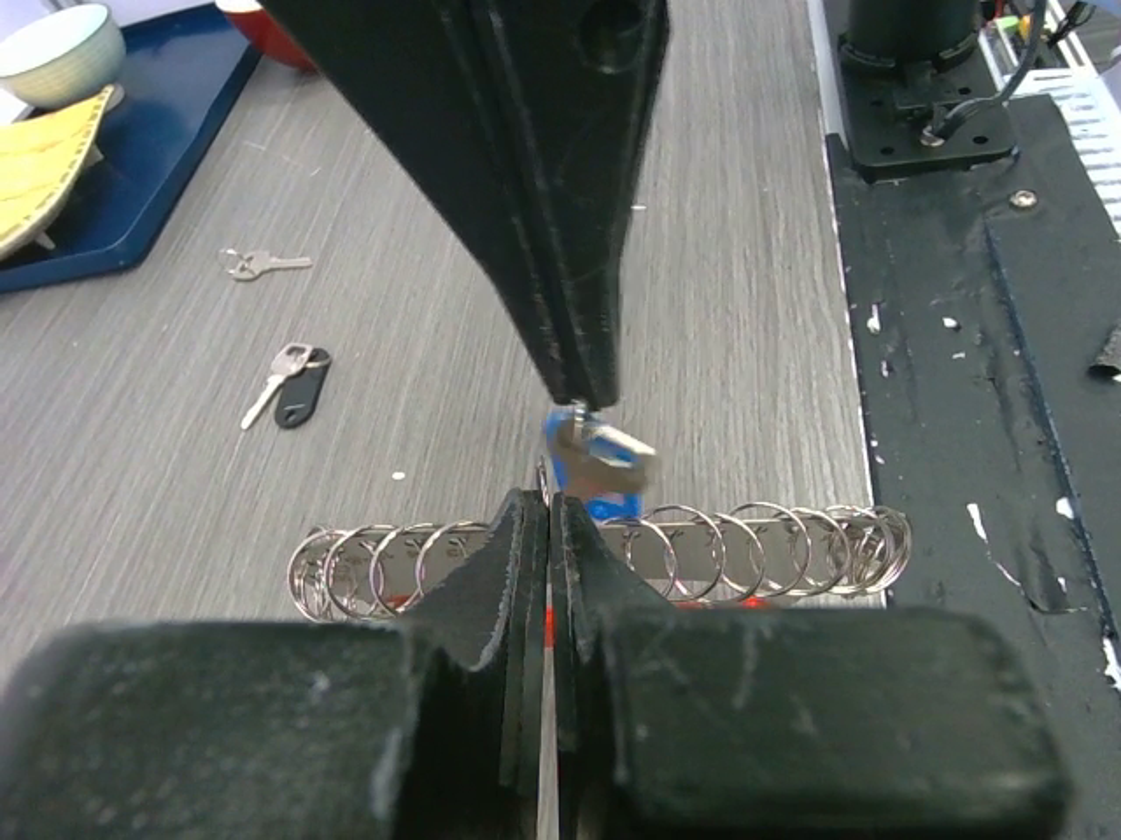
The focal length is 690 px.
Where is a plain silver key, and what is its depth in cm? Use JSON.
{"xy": [293, 357], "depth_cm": 35.3}
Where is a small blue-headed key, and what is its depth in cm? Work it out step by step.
Position in the image: (605, 468)
Edge pixels: (546, 441), (640, 492)
Apparent size = √((640 − 546)² + (492 − 441)²) = 107 px
True size ≈ 2.4 cm
Depth = focal length × true size ÷ apparent size = 690 × 2.4 ÷ 107 = 15.5 cm
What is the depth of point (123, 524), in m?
0.319
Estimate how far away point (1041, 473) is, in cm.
23.3
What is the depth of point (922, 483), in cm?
24.1
